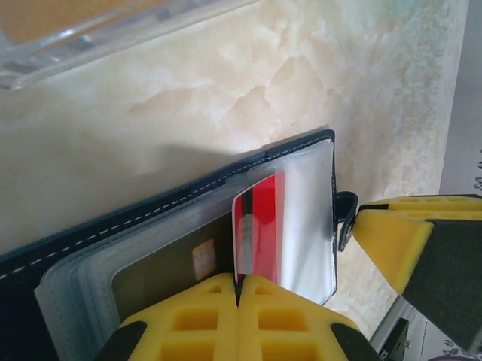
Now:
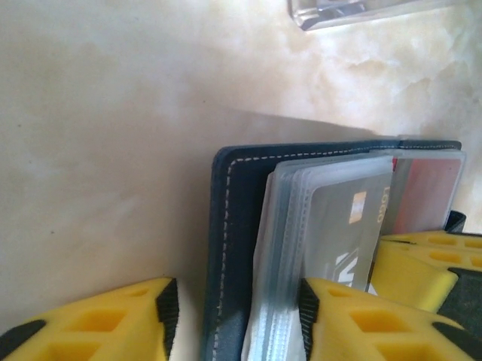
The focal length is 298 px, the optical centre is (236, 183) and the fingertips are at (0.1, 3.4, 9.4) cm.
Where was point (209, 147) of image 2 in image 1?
out of view
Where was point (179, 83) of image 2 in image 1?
out of view
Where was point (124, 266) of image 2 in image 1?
out of view
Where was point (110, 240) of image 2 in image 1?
out of view
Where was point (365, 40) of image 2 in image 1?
[145, 70]
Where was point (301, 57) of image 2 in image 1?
[33, 123]
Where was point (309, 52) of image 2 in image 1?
[44, 112]
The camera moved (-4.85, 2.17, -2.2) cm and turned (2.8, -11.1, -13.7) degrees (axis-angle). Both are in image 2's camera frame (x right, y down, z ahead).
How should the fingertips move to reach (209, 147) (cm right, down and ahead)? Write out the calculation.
Same point in image 1: out of view, so can't triangulate
Depth ≈ 8.6 cm
Right of the camera = (x - centre x) · depth / focal length = (209 - 236) · 8.6 / 298 = -0.8 cm
Down from the camera = (y - centre y) · depth / focal length = (147 - 183) · 8.6 / 298 = -1.0 cm
Offset = (right, down, depth) - fingertips = (-0.8, -1.0, 8.6) - (0.1, 3.4, 9.4) = (-0.9, -4.4, -0.8) cm
Between the fingers? no
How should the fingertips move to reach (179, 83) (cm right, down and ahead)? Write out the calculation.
Same point in image 1: out of view, so can't triangulate
Depth ≈ 7.6 cm
Right of the camera = (x - centre x) · depth / focal length = (179 - 236) · 7.6 / 298 = -1.5 cm
Down from the camera = (y - centre y) · depth / focal length = (83 - 183) · 7.6 / 298 = -2.6 cm
Offset = (right, down, depth) - fingertips = (-1.5, -2.6, 7.6) - (0.1, 3.4, 9.4) = (-1.6, -6.0, -1.8) cm
Between the fingers? no
